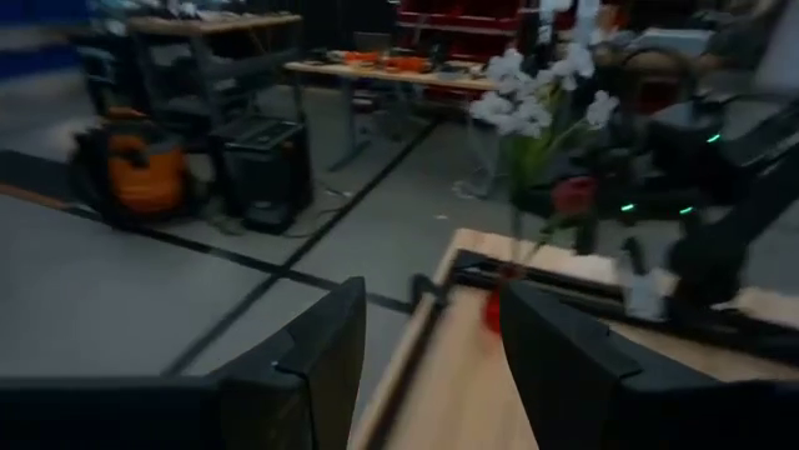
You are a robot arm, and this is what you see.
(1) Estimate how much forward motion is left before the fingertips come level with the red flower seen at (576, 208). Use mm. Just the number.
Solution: 340
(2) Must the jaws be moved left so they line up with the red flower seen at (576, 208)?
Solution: No.
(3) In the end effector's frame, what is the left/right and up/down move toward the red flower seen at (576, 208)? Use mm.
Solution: 185 right and 78 down
